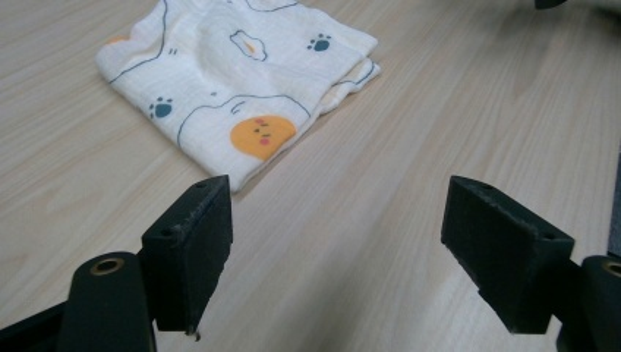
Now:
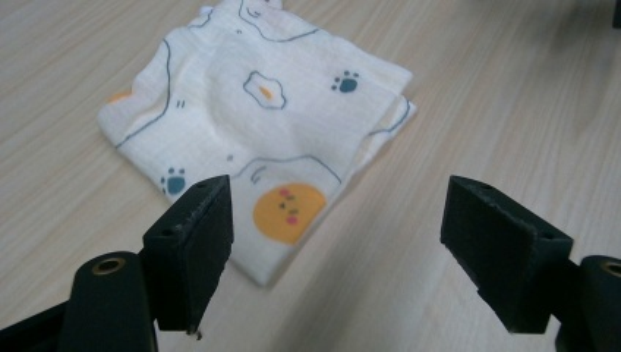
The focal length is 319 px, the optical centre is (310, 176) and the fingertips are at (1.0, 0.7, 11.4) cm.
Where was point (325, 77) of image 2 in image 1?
[302, 38]
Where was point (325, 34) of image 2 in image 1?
[305, 6]
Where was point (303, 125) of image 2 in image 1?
[280, 71]
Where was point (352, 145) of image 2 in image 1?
[321, 86]
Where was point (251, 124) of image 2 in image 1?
[235, 67]
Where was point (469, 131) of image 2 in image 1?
[425, 89]
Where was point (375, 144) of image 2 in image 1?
[342, 91]
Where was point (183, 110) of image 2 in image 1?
[175, 57]
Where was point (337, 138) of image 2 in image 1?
[309, 80]
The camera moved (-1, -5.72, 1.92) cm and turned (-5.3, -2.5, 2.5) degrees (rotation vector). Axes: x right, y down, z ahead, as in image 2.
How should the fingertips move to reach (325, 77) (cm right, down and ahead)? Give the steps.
Match in image 1: (302, 38)
Lens distortion: small
With the camera's turn undone = (302, 38) rotated by (5.3, 2.5, -2.5) degrees = (309, 2)
Disparity in y = 2 - 77 = -75 px
Pixels from centre = 2 - 176 = -174 px
Depth = (focal length * move down - pixels from centre * move ahead) / disparity = (319 * (-5.72) - (-174) * 1.92) / (-75) = (-1824.68 - (-334.08)) / (-75) = -1490.6 / (-75) = 19.9 cm
Right of the camera = (x - centre x) * depth / focal length = (325 - 310) * 19.9 / 319 = 0.9 cm
Down from the camera = (y - centre y) * depth / focal length = (77 - 176) * 19.9 / 319 = -6.2 cm
From the fingertips = (right, down, depth) - fingertips = (0.9, -6.2, 19.9) - (1.0, 0.7, 11.4) = (-0.1, -6.9, 8.5) cm
Between the fingers? no
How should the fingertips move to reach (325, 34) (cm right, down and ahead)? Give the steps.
Match in image 1: (305, 6)
Lens distortion: small
With the camera's turn undone = (305, 6) rotated by (5.3, 2.5, -2.5) degrees = (311, -34)
Disparity in y = -34 - 34 = -68 px
Pixels from centre = -34 - 176 = -210 px
Depth = (focal length * move down - pixels from centre * move ahead) / disparity = (319 * (-5.72) - (-210) * 1.92) / (-68) = (-1824.68 - (-403.2)) / (-68) = -1421.48 / (-68) = 20.9 cm
Right of the camera = (x - centre x) * depth / focal length = (325 - 310) * 20.9 / 319 = 1.0 cm
Down from the camera = (y - centre y) * depth / focal length = (34 - 176) * 20.9 / 319 = -9.3 cm
From the fingertips = (right, down, depth) - fingertips = (1.0, -9.3, 20.9) - (1.0, 0.7, 11.4) = (0.0, -10.0, 9.5) cm
Between the fingers? no
